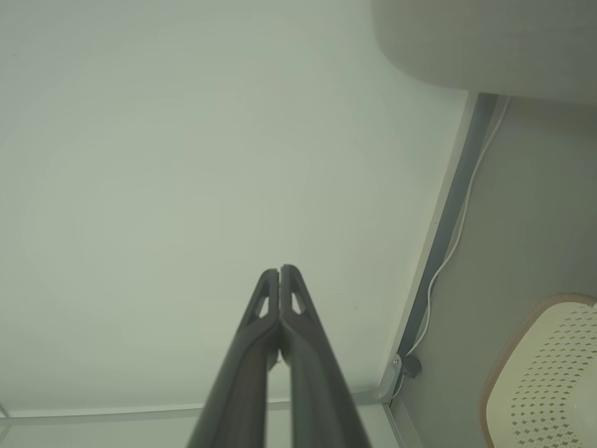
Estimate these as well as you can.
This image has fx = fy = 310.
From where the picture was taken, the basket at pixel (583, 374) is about 44.1 cm away.
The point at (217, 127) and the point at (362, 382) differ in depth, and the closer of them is the point at (217, 127).
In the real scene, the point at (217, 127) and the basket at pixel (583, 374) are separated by 71.7 cm, point to point.
